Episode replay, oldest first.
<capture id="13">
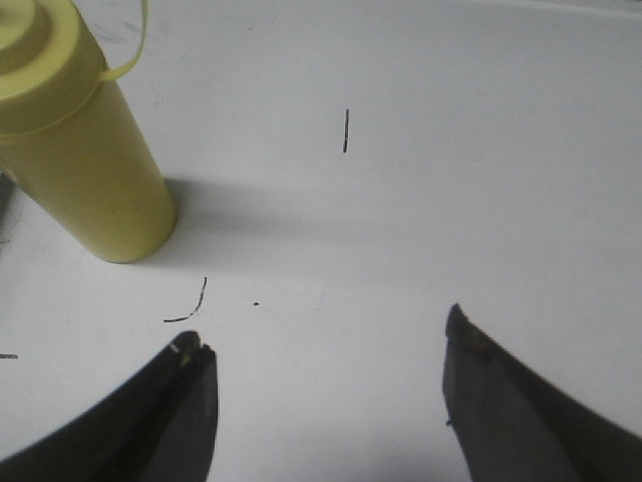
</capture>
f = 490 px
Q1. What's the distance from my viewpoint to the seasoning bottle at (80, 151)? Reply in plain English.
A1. The depth of the seasoning bottle at (80, 151) is 209 millimeters.

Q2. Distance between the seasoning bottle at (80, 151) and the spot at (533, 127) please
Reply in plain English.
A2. The 3D distance between the seasoning bottle at (80, 151) and the spot at (533, 127) comes to 318 millimeters.

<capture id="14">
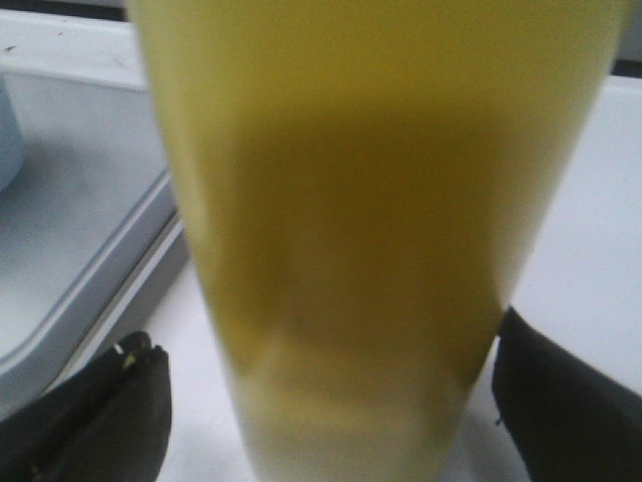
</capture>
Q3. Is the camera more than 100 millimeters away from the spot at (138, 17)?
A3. No

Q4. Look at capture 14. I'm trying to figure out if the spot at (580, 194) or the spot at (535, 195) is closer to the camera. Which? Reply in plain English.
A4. The nearer to the camera, of the spot at (580, 194) and the spot at (535, 195), is the spot at (535, 195).

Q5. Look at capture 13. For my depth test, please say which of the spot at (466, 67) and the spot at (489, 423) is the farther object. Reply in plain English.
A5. Seen from the camera, of the spot at (466, 67) and the spot at (489, 423) the further one is the spot at (466, 67).

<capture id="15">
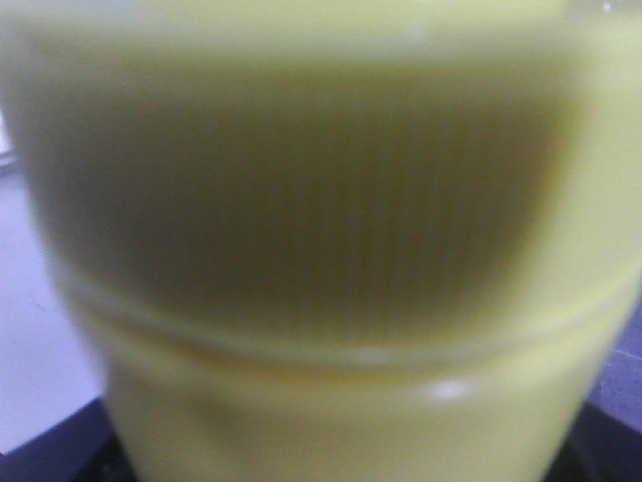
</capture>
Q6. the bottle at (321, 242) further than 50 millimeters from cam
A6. Yes

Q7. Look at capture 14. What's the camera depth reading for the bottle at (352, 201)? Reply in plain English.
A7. The range from the camera to the bottle at (352, 201) is 65 millimeters.

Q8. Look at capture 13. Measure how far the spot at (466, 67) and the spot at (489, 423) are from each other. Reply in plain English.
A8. The real-world distance between the spot at (466, 67) and the spot at (489, 423) is approximately 363 millimeters.

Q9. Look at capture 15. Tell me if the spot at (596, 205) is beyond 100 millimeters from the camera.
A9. Yes

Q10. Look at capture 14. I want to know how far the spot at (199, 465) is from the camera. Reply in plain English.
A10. The spot at (199, 465) is at a depth of 154 millimeters.

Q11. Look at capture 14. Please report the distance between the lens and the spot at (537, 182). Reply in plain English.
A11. The range from the camera to the spot at (537, 182) is 90 millimeters.

